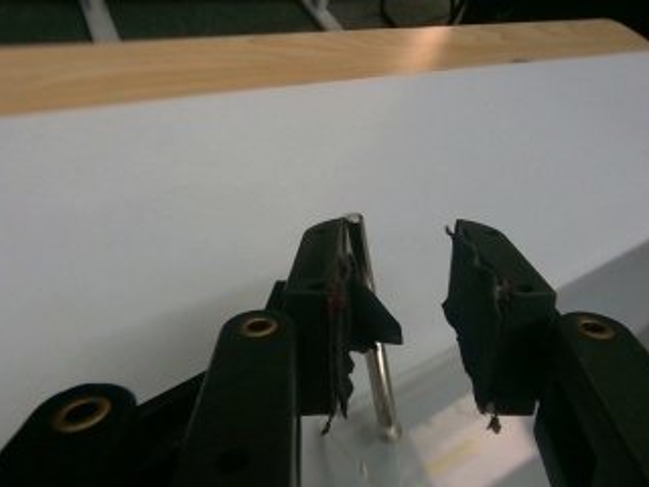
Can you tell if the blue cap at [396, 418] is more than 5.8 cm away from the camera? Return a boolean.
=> There isn't a blue cap in this view.
